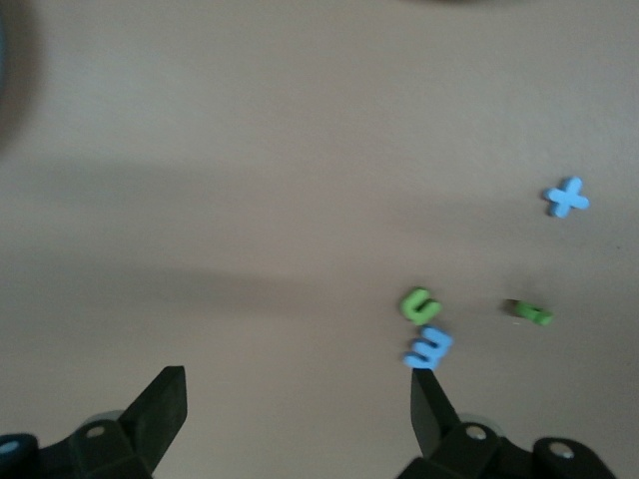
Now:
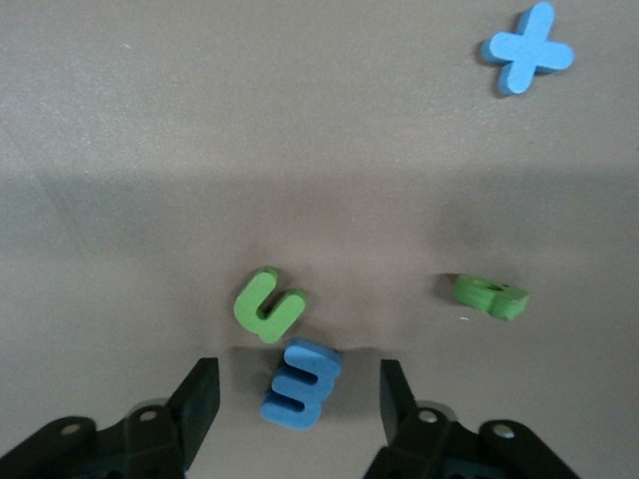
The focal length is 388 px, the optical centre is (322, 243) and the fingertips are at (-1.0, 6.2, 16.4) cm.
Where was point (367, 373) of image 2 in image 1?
[463, 346]
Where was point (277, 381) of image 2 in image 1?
[416, 345]
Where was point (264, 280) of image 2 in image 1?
[420, 293]
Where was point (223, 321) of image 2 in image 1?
[390, 311]
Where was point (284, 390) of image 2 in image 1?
[419, 350]
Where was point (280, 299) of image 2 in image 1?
[427, 303]
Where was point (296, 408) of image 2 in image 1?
[423, 361]
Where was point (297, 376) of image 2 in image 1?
[428, 344]
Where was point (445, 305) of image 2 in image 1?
[507, 316]
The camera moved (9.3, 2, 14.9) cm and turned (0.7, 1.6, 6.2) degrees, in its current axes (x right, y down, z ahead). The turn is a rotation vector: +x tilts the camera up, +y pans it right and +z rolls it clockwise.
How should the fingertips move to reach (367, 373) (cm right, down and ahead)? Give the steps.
Match in image 1: (463, 346)
Lens distortion: small
Corrected for the turn = (463, 346) rotated by (-0.7, -1.6, -6.2) degrees = (462, 335)
Parallax in x = 462 - 367 = 95 px
Pixels from centre = 462 - 322 = 140 px
Depth = (focal length * move right - pixels from centre * move ahead) / parallax = (388 * 9.3 - 140 * 14.9) / 95 = (3608.4 - 2086) / 95 = 1522.4 / 95 = 16.0 cm
Right of the camera = (x - centre x) * depth / focal length = (367 - 322) * 16.0 / 388 = 1.9 cm
Down from the camera = (y - centre y) * depth / focal length = (373 - 243) * 16.0 / 388 = 5.4 cm
Offset = (right, down, depth) - fingertips = (1.9, 5.4, 16.0) - (-1.0, 6.2, 16.4) = (2.9, -0.8, -0.4) cm
Would closing now pinch that exact spot? maybe
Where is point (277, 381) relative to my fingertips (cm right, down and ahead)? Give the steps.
Match in image 1: (416, 345)
Lens distortion: small
Corrected for the turn = (416, 345) rotated by (-0.7, -1.6, -6.2) degrees = (416, 339)
Parallax in x = 416 - 277 = 139 px
Pixels from centre = 416 - 322 = 94 px
Depth = (focal length * move right - pixels from centre * move ahead) / parallax = (388 * 9.3 - 94 * 14.9) / 139 = (3608.4 - 1400.6) / 139 = 2207.8 / 139 = 15.9 cm
Right of the camera = (x - centre x) * depth / focal length = (277 - 322) * 15.9 / 388 = -1.8 cm
Down from the camera = (y - centre y) * depth / focal length = (381 - 243) * 15.9 / 388 = 5.7 cm
Offset = (right, down, depth) - fingertips = (-1.8, 5.7, 15.9) - (-1.0, 6.2, 16.4) = (-0.8, -0.5, -0.5) cm
Would closing now pinch that exact spot? yes
